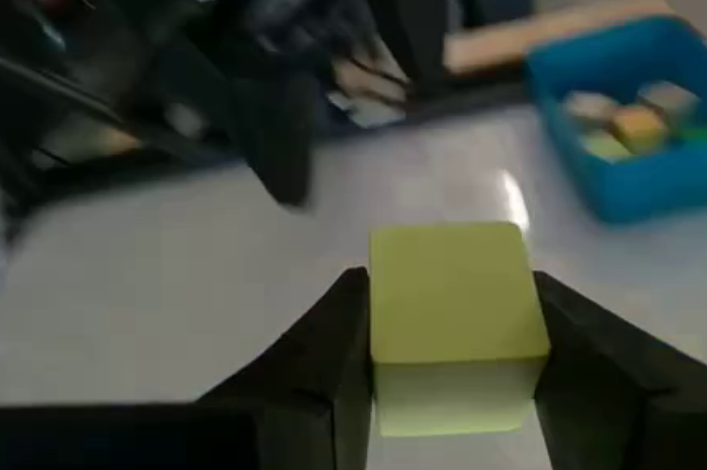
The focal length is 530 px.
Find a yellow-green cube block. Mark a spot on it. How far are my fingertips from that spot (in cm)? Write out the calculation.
Where the fingertips would meet: pixel (440, 300), depth ≈ 10.9 cm
Yellow-green cube block: pixel (459, 330), depth ≈ 8.8 cm
Forward = object depth - fingertip depth = 8.8 - 10.9 = -2.1 cm
Right of the fingertips ≈ 0.1 cm
Down from the fingertips ≈ 0.1 cm
Total distance = √(forward² + right² + down²) = √((-2.1)² + 0.1² + 0.1²) = 2.1 cm
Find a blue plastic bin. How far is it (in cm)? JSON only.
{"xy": [635, 53], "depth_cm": 46.8}
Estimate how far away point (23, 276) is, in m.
0.525
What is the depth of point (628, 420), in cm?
6.2
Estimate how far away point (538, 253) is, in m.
0.379
